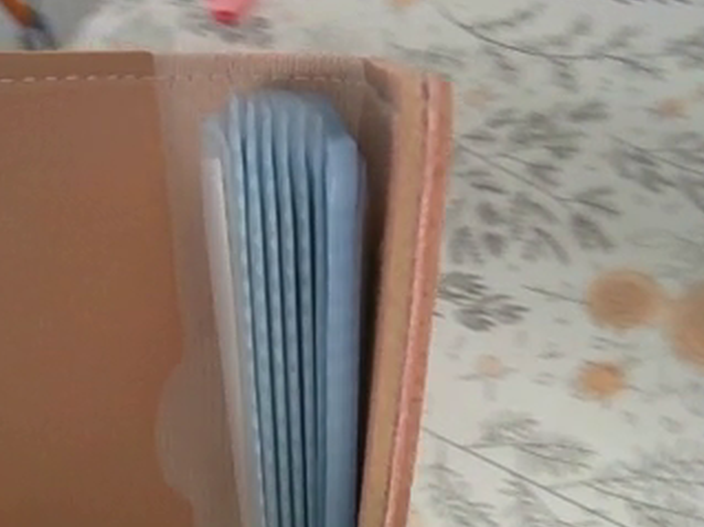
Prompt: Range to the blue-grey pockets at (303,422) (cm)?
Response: 6.6 cm

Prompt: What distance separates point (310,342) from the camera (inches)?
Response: 2.5 in

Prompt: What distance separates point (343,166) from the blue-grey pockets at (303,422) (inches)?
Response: 0.8 in

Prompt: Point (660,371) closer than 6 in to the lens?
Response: no

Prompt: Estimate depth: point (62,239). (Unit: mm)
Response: 97 mm

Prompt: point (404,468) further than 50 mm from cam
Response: yes

